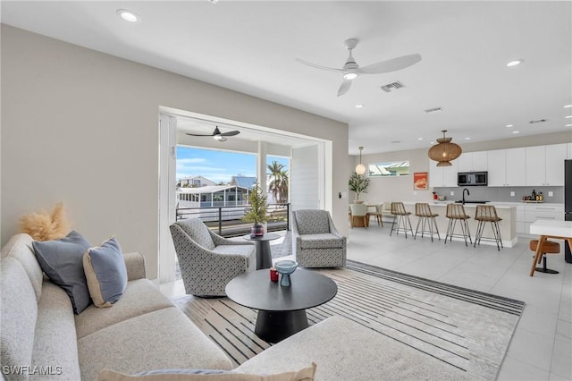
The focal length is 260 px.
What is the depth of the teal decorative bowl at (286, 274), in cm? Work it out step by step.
Endpoints: (286, 259), (286, 286)
Real size: about 23.1 cm
Size in the image = 286 - 259 = 27 px
Distance = focal length * real size / size in the image = 260 * 23.1 / 27 = 222.4 cm
